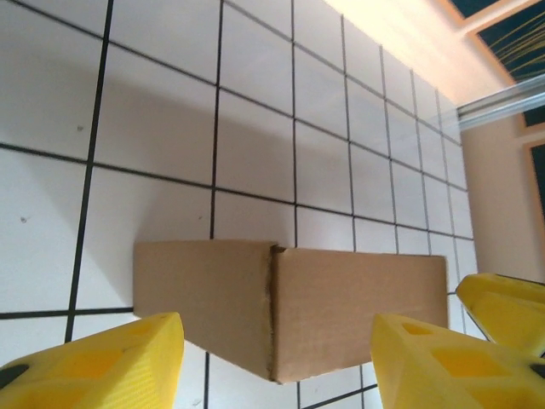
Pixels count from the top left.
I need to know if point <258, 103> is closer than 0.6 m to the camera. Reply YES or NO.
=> YES.
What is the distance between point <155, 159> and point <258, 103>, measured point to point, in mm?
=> 134 mm.
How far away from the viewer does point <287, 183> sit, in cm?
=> 35.7 cm.
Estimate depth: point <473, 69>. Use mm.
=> 610 mm.
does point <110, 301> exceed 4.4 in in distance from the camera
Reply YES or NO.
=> YES.
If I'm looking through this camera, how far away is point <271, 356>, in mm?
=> 125 mm.
